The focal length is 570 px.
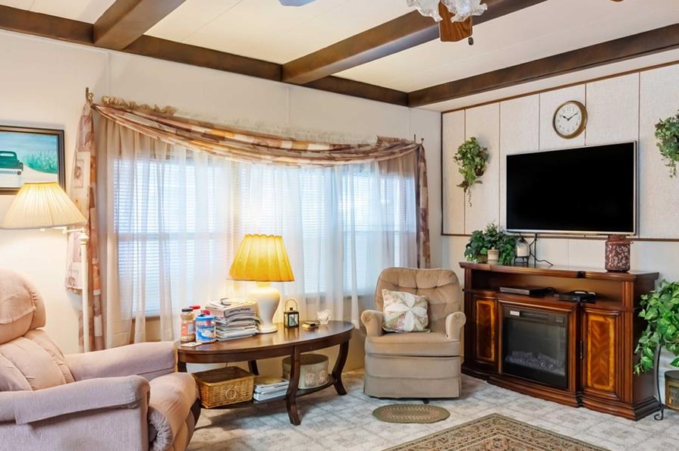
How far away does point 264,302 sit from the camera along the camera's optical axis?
4065 mm

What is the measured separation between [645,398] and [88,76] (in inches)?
170

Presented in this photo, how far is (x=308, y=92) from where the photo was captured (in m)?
4.82

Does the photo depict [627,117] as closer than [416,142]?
Yes

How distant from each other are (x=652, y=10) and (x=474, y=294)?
2.61 meters

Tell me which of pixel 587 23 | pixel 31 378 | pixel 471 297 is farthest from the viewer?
pixel 471 297

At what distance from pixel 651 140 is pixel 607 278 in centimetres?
108

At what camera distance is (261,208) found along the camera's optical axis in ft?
14.9

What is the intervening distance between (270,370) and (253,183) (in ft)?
4.89

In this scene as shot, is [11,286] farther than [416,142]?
No

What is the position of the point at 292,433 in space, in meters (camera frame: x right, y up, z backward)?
(-0.27, -1.30, -3.59)

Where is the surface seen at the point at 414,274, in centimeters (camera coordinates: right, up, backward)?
(65, -42, -474)

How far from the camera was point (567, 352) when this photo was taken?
4026 mm

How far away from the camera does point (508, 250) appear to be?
15.7 ft

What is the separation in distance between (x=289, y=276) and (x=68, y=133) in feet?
5.41

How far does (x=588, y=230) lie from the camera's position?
14.0ft

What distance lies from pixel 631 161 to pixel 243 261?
2.91 meters

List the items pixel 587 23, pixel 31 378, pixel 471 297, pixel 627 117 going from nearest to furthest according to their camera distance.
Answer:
1. pixel 31 378
2. pixel 587 23
3. pixel 627 117
4. pixel 471 297

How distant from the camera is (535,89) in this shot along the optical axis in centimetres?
471

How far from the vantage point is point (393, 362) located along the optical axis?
4122 millimetres

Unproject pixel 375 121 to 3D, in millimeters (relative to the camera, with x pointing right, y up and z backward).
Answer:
(352, 957, -5253)

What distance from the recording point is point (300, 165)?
4671mm

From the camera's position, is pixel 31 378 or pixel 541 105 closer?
pixel 31 378
